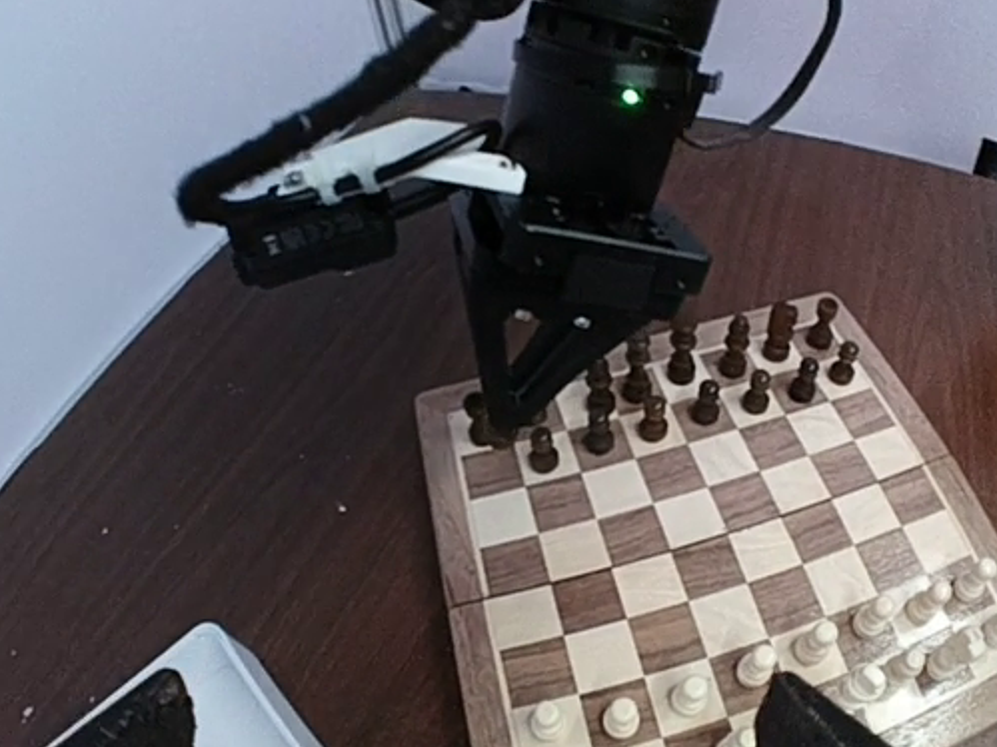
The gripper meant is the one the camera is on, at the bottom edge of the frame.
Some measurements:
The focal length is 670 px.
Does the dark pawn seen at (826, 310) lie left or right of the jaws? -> right
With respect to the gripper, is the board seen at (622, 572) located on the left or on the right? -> right
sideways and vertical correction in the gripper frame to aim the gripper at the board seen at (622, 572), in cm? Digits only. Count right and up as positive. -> [7.1, -13.1]
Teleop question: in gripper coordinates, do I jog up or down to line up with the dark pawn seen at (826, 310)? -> down
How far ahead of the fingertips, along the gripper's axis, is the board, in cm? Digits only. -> 18.1
